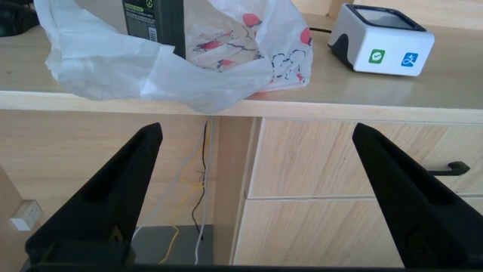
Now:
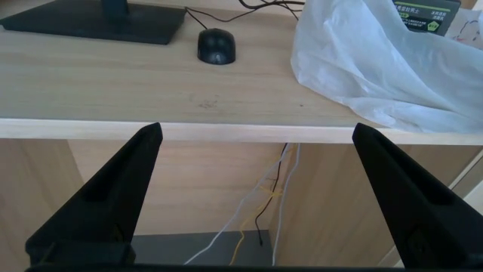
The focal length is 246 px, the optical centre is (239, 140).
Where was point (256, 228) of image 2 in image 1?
[194, 223]
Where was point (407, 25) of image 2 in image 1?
out of view
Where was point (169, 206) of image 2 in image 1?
hidden
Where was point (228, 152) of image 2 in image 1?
hidden
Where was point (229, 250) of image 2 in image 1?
[165, 244]
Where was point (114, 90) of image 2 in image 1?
out of view
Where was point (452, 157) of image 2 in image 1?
[244, 140]
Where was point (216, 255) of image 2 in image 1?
[151, 248]
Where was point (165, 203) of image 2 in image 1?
hidden
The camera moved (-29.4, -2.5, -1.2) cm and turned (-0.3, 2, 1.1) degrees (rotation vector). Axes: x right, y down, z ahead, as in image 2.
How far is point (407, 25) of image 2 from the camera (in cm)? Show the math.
Same point in image 1: out of view, so can't triangulate
Depth by eye ≈ 25.4 cm
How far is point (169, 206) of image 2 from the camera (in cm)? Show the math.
Same point in image 1: hidden, so can't triangulate
Depth by eye ≈ 95.4 cm
